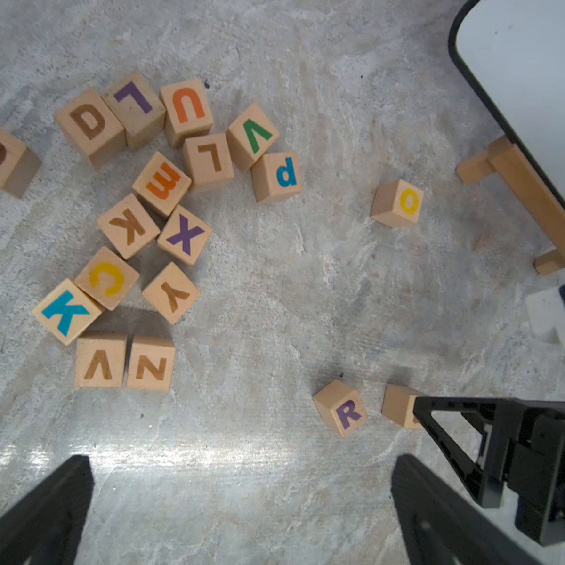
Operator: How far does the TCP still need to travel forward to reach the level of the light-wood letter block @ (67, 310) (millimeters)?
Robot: 111 mm
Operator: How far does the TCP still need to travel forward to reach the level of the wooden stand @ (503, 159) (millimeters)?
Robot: 236 mm
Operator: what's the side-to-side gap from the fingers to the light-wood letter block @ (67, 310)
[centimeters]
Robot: 11.2 cm to the left
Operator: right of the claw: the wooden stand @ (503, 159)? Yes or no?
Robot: Yes
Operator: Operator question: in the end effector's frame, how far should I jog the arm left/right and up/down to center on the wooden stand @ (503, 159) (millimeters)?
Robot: 230 mm to the right, 57 mm up
